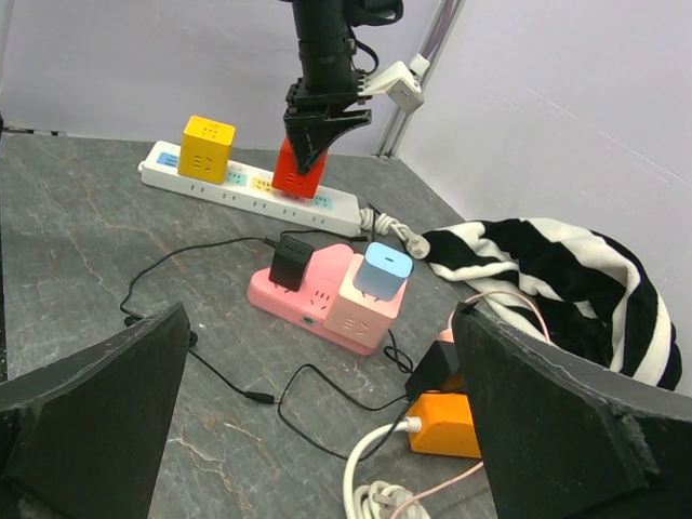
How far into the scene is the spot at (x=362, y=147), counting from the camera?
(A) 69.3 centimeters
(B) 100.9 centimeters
B
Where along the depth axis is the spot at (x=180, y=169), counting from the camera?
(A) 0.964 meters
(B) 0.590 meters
B
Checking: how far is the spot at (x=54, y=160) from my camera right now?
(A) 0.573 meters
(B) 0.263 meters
A
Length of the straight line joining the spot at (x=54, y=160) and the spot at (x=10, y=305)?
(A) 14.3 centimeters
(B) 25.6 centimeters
B
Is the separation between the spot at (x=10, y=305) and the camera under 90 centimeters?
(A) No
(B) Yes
B
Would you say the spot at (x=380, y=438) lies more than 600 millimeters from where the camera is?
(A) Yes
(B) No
B
